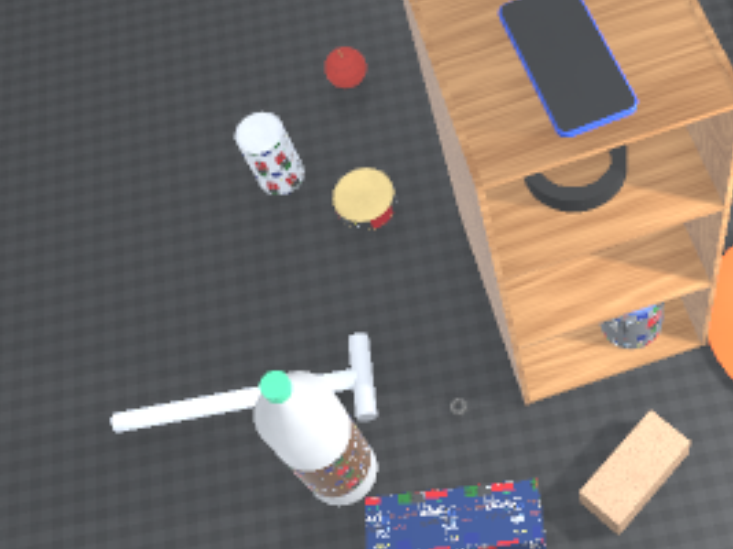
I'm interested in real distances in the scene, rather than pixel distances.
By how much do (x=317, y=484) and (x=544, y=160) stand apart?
1.819ft

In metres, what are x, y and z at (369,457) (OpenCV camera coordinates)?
(0.004, 0.219, 1.361)

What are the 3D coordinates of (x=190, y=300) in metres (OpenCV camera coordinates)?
(-0.238, 0.035, 1.563)

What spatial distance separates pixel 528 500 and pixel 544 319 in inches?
8.28

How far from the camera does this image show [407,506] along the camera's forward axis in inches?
51.24

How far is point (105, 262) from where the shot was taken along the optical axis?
1617 mm

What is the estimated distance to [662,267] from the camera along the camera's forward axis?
1241 mm

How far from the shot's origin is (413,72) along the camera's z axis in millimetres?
1657

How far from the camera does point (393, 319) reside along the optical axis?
1.488 meters

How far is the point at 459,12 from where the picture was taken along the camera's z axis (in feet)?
3.287

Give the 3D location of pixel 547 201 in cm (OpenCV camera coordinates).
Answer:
(17.9, -7.2, 109.2)

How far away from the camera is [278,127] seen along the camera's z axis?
1.510m

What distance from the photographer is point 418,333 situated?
1472 mm

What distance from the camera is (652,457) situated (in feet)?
4.224
